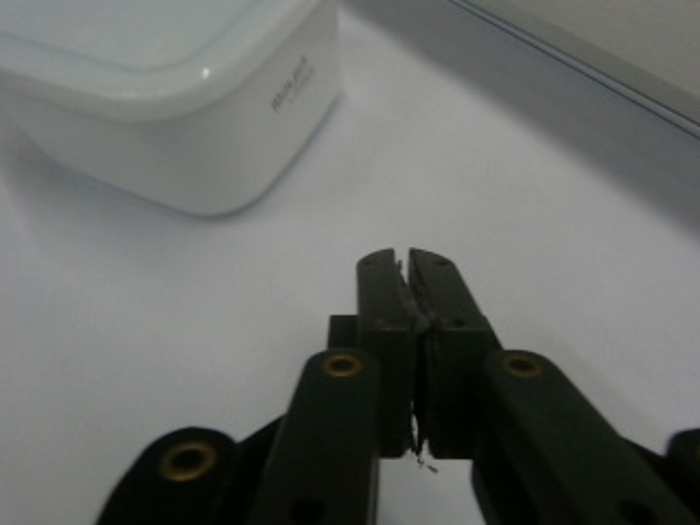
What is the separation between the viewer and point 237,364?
15.9 centimetres

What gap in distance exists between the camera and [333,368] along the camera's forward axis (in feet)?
0.229

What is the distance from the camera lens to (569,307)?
15.8 cm

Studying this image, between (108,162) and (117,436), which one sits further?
(108,162)

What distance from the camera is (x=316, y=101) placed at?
8.01 inches

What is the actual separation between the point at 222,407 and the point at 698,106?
0.211 meters

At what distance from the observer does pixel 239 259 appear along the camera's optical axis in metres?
0.181

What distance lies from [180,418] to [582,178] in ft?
0.563

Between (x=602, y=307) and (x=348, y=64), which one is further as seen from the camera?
(x=348, y=64)

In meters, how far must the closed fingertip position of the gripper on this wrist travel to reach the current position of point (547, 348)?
0.069

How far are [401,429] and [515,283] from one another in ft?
0.334

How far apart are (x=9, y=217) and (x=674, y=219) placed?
0.870ft

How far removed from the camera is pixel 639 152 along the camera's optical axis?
0.623ft

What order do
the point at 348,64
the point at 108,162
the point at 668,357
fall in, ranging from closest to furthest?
the point at 668,357
the point at 108,162
the point at 348,64

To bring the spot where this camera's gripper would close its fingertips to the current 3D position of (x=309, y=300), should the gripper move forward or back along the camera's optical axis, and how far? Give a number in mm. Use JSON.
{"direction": "forward", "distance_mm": 57}

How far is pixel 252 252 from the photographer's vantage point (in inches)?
7.17

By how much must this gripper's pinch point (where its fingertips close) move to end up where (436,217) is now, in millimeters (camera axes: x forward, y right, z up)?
(71, 22, 24)

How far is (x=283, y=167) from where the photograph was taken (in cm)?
19.9

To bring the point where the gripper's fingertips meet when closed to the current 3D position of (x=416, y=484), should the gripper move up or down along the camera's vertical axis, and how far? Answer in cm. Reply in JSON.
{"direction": "down", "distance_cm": 5.7}

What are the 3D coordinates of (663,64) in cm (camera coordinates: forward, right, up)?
(19.4, 13.2, 8.3)

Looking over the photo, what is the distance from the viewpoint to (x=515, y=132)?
0.203 m

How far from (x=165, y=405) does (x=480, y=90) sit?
0.608ft

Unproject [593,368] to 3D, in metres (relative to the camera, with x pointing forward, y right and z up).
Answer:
(0.147, 0.077, -0.033)

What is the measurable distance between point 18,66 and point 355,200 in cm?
11.7

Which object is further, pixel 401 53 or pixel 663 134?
pixel 401 53

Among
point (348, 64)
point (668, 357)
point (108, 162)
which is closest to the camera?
point (668, 357)

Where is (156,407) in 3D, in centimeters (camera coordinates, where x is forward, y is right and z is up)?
(15.4, -6.2, -4.7)
